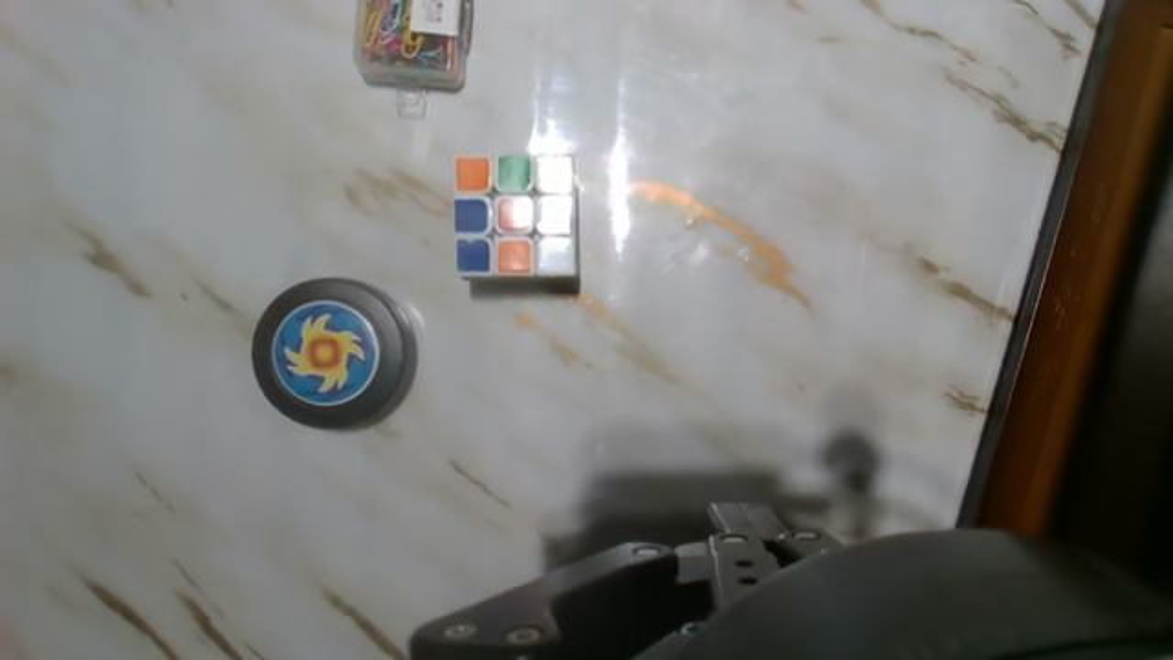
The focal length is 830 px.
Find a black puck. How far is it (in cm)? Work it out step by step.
Pixel: (336, 336)
Edges: (253, 353), (415, 353)
Span in pixels = 415 - 253 = 162 px
True span ~ 7.5 cm
Depth = focal length * true span / span in pixels = 830 * 7.5 / 162 = 38.4 cm
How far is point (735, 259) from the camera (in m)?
0.425
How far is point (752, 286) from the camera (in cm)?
42.5
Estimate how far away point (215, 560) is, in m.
0.432
